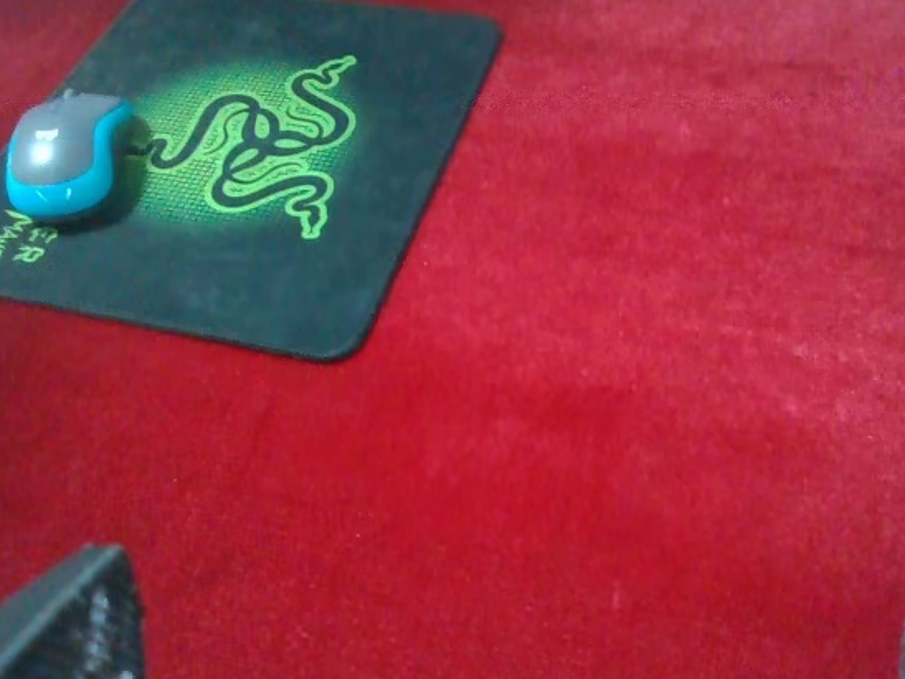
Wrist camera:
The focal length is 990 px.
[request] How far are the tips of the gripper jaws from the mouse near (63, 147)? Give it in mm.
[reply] 417
